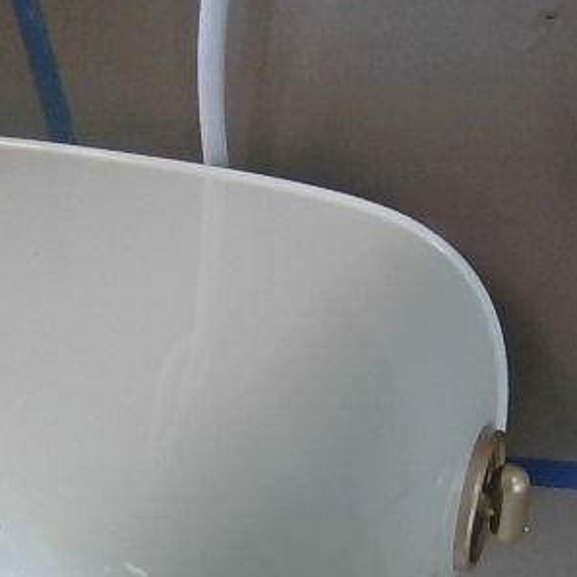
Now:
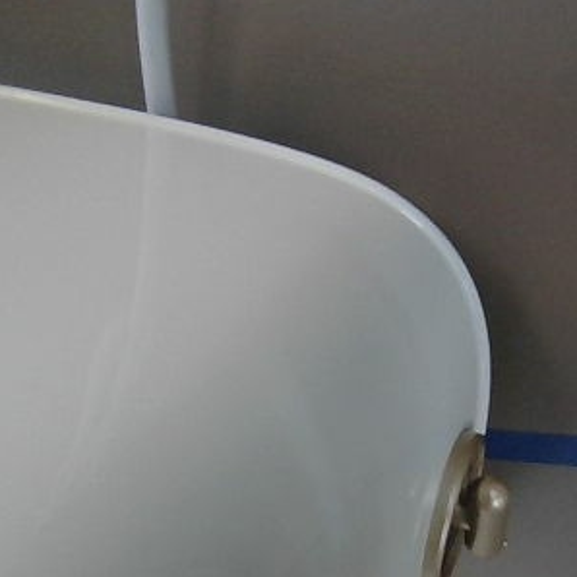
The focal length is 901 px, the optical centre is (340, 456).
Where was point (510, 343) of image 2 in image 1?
[525, 378]
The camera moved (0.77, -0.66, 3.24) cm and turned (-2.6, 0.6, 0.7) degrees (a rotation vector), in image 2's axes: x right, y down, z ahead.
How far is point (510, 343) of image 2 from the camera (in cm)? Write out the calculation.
In image 1: (525, 378)
Lens distortion: small
Without the rotation = (525, 378) rotated by (2.6, -0.6, -0.7) degrees = (515, 335)
Parallax in y = 335 − 343 = -8 px, too small to triangulate
Depth ≈ 23.4 cm
